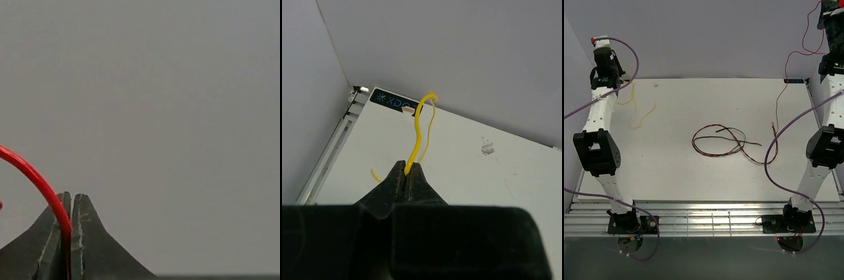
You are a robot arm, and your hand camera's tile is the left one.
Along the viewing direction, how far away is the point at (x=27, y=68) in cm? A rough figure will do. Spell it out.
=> Thirty-three centimetres
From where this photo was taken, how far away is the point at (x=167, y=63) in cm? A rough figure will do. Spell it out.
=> Thirty-four centimetres
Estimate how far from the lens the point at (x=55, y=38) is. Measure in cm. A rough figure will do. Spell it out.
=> Thirty-three centimetres
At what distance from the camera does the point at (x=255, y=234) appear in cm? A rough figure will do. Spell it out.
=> Thirty-eight centimetres
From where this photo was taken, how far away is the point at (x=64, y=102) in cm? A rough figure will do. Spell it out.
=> Thirty-four centimetres
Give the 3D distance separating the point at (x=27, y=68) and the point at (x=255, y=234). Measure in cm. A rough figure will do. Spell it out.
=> Twenty-five centimetres
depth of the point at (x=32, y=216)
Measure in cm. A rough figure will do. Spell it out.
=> Thirty-seven centimetres
